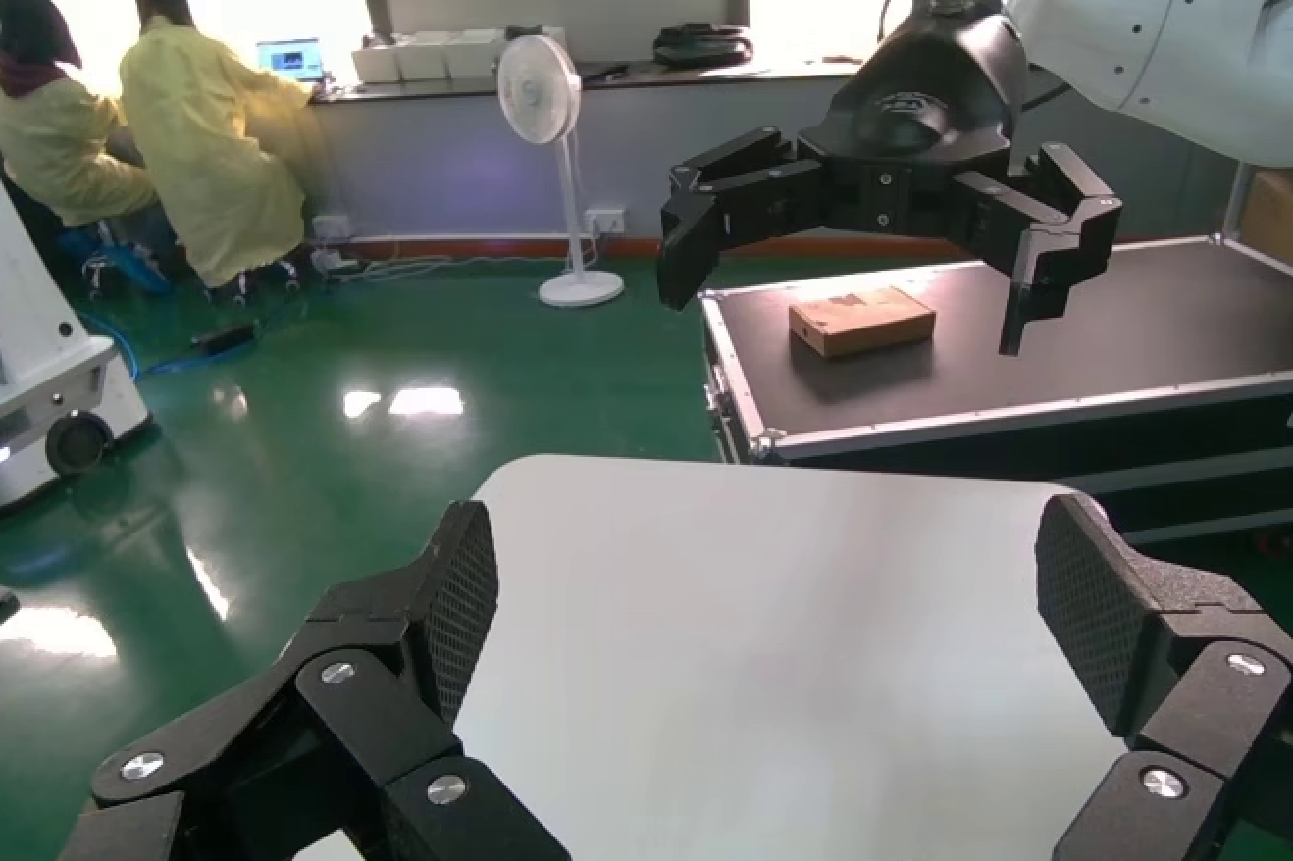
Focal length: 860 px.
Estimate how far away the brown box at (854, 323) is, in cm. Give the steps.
Actual size ≈ 26.7 cm
Endpoints: (796, 333), (933, 310)
Size in pixels = √((933 - 796)² + (333 - 310)²) = 139 px
Depth = focal length · actual size / size in pixels = 860 · 26.7 / 139 = 165.2 cm
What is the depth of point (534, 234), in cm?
352.6
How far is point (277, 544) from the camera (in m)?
1.976
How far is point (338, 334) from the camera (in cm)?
301.2
